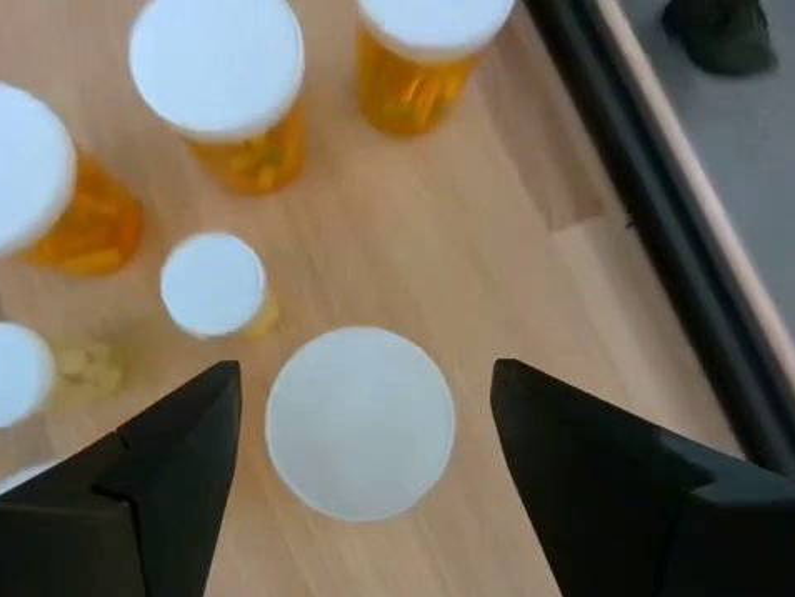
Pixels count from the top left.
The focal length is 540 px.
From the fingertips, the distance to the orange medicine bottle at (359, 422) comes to 2.0 centimeters.
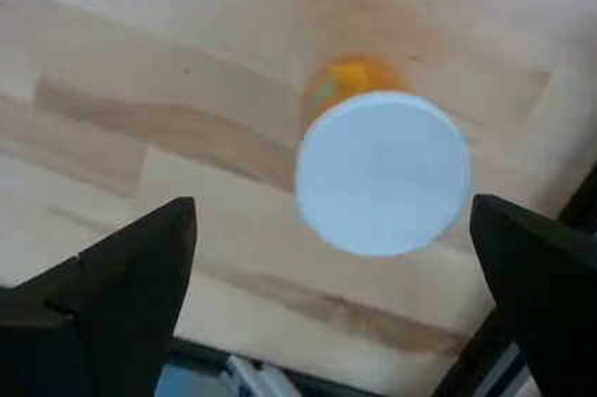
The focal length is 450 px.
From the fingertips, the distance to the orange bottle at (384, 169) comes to 1.5 centimeters.
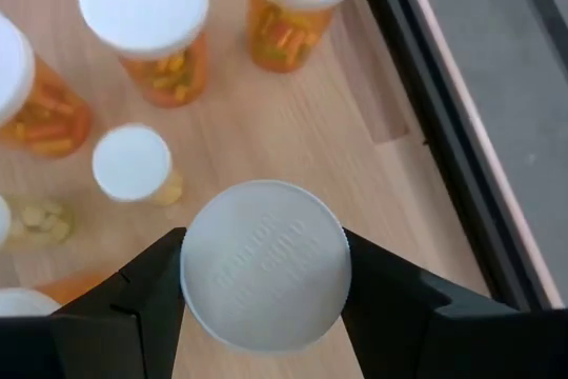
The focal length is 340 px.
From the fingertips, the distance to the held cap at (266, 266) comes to 2.2 centimeters.
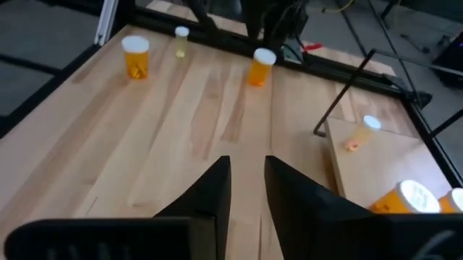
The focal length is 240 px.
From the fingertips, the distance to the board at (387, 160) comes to 36.5 centimeters.
